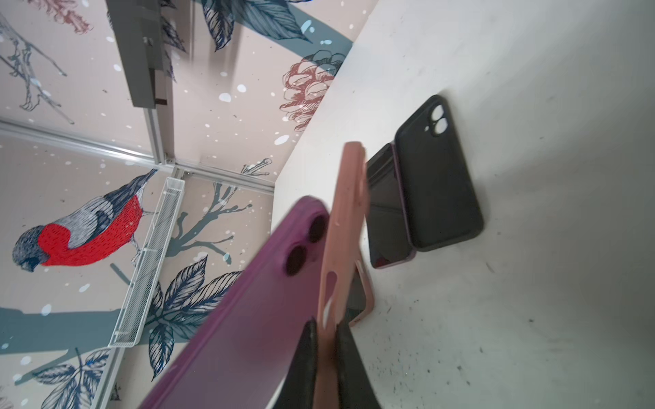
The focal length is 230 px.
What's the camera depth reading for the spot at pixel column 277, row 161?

87.2cm.

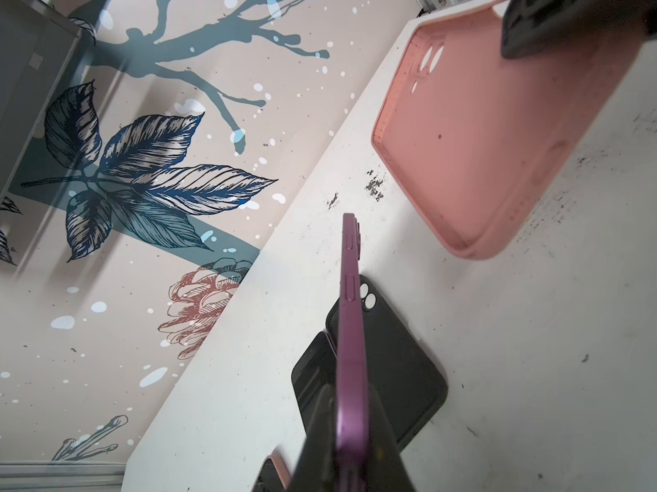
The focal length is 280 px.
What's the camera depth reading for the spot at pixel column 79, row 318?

56.3cm.

